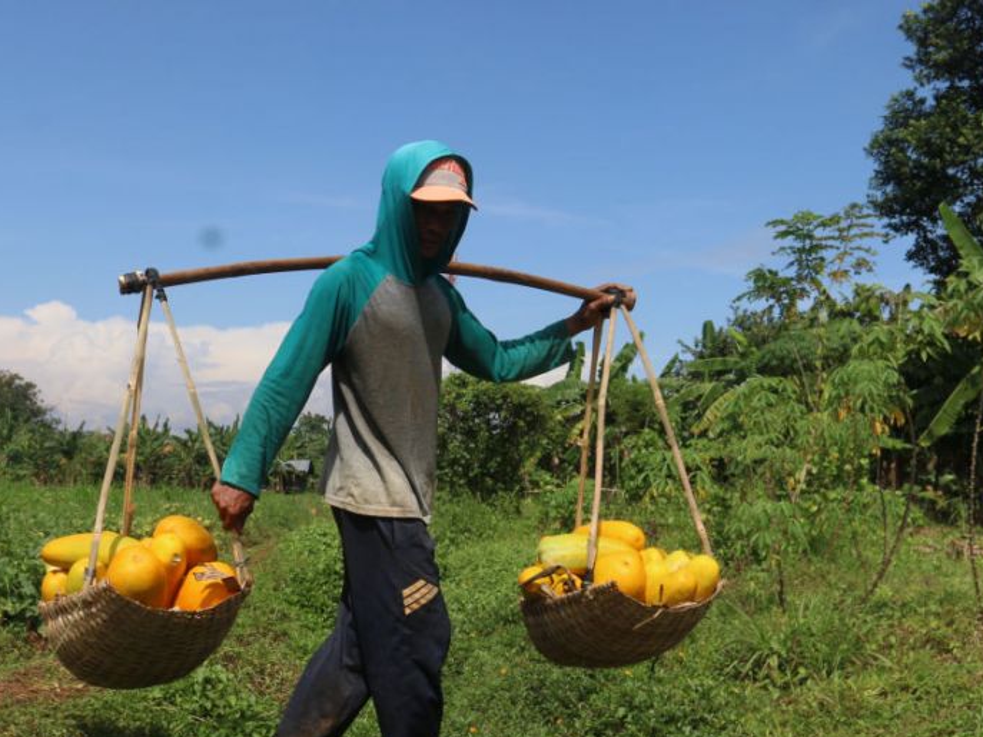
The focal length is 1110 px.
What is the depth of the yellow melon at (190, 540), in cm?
342.2
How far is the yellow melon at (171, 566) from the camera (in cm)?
329.5
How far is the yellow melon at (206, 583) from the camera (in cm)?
332.2
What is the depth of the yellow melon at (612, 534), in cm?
373.6
